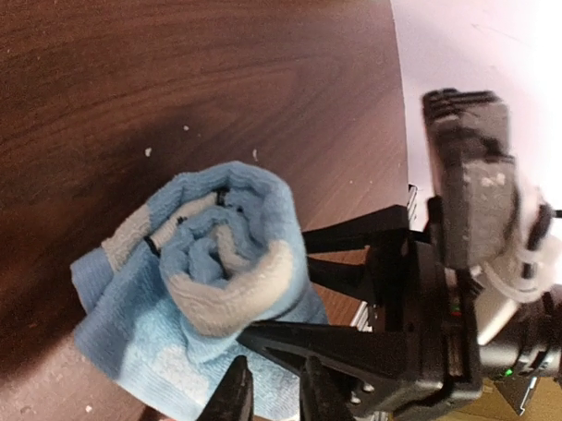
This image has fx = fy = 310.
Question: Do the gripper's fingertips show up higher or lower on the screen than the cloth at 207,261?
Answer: lower

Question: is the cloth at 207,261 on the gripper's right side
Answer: no

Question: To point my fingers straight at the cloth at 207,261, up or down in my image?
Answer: up

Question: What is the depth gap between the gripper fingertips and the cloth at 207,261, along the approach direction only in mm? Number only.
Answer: 21

